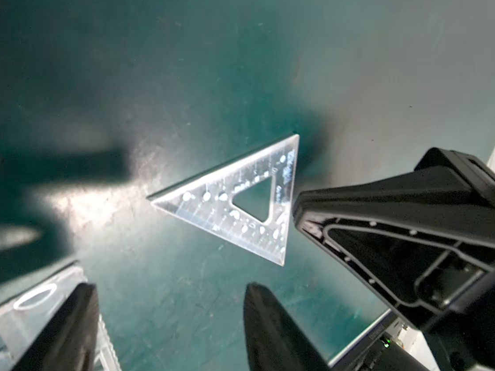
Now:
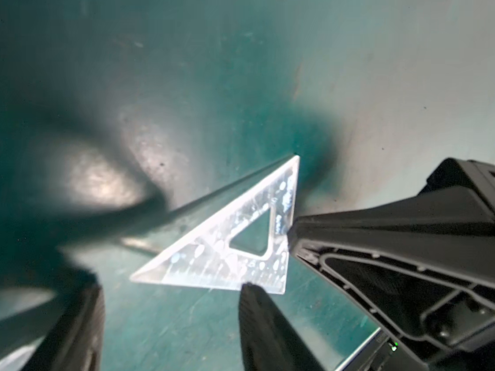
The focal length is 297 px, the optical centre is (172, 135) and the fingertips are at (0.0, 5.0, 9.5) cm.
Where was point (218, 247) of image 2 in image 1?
[222, 199]
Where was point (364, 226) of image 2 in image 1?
[361, 197]
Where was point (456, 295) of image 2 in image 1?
[445, 258]
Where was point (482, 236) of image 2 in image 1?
[463, 204]
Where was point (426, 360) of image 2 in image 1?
[421, 327]
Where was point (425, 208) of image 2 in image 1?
[413, 182]
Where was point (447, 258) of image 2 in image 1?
[435, 221]
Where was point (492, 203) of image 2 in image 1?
[470, 180]
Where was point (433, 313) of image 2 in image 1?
[425, 279]
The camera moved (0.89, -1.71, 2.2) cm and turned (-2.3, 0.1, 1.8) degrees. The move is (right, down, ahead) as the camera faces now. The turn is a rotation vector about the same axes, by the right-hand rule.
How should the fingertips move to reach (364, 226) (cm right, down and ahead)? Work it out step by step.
In image 1: (361, 197)
Lens distortion: small
With the camera's turn undone = (361, 197) rotated by (2.3, -0.1, -1.8) degrees = (361, 179)
Shift in y = 179 - 226 = -47 px
Pixels from centre = 179 - 135 = 44 px
Depth = (focal length * move down - pixels from centre * move ahead) / shift = (297 * (-1.71) - 44 * 2.2) / (-47) = (-507.87 - 96.8) / (-47) = -604.67 / (-47) = 12.9 cm
Right of the camera: about 8.3 cm
Down from the camera: about 3.7 cm
From the fingertips = (right, down, depth) - fingertips = (8.3, 3.7, 12.9) - (0.0, 5.0, 9.5) = (8.3, -1.3, 3.4) cm
Between the fingers? no
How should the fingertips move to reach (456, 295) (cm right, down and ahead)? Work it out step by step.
In image 1: (445, 258)
Lens distortion: small
With the camera's turn undone = (445, 258) rotated by (2.3, -0.1, -1.8) degrees = (443, 236)
Shift in y = 236 - 295 = -59 px
Pixels from centre = 236 - 135 = 101 px
Depth = (focal length * move down - pixels from centre * move ahead) / shift = (297 * (-1.71) - 101 * 2.2) / (-59) = (-507.87 - 222.2) / (-59) = -730.07 / (-59) = 12.4 cm
Right of the camera: about 11.9 cm
Down from the camera: about 6.3 cm
From the fingertips = (right, down, depth) - fingertips = (11.9, 6.3, 12.4) - (0.0, 5.0, 9.5) = (11.9, 1.3, 2.9) cm
Between the fingers? no
